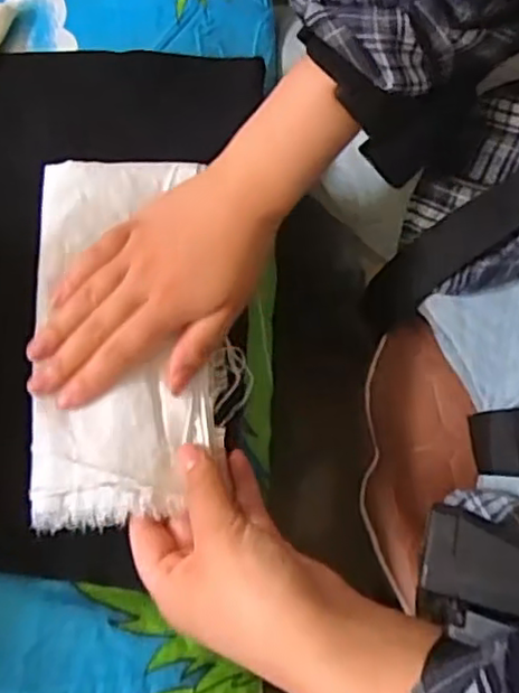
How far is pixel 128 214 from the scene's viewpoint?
1.347 ft

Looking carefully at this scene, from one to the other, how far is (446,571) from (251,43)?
0.38 meters

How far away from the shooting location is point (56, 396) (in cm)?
39.8

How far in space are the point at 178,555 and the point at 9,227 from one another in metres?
0.22

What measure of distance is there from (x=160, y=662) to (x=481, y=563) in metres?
0.18

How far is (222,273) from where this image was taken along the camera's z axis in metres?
0.39

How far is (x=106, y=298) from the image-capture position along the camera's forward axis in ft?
1.28

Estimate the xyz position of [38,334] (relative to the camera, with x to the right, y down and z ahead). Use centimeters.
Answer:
(-12.0, -1.1, 40.1)

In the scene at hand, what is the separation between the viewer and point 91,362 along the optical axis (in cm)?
39.0

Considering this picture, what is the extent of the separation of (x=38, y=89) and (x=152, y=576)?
0.32m

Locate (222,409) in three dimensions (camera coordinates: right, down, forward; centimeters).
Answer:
(-2.1, 2.9, 41.2)

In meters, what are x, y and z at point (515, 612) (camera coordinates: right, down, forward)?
(0.099, 0.097, 0.310)

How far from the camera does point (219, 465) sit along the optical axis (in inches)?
15.78

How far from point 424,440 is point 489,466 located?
74 millimetres

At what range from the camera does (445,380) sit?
18.72 inches

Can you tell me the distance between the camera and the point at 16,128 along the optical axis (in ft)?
1.54

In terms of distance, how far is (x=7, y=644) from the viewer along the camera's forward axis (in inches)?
15.56
